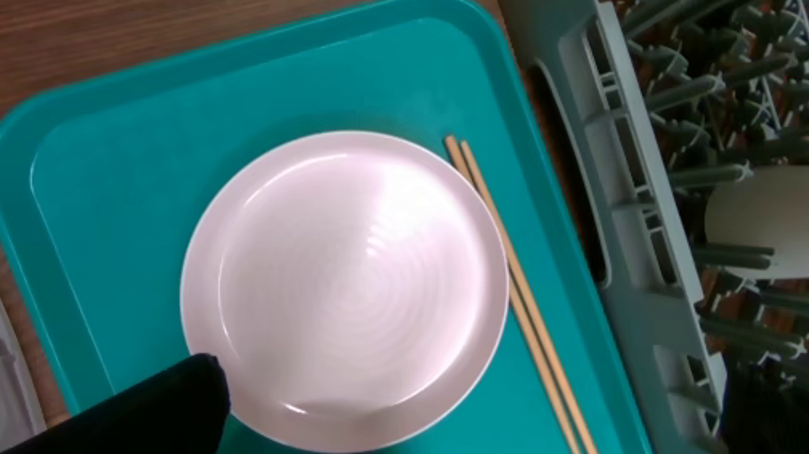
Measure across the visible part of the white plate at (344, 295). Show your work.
True size ≈ 18.6 cm
Edge pixels: (256, 159), (436, 421)
Size in pixels = √((436 − 256)² + (421 − 159)²) = 318 px
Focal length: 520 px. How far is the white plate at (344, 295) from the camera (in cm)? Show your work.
Depth = focal length × true size ÷ size in pixels = 520 × 18.6 ÷ 318 = 30.4 cm
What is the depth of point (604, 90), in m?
0.294
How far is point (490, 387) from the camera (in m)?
0.340
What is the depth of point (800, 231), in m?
0.278
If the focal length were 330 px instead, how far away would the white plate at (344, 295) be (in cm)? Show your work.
Depth = focal length × true size ÷ size in pixels = 330 × 18.6 ÷ 318 = 19.3 cm
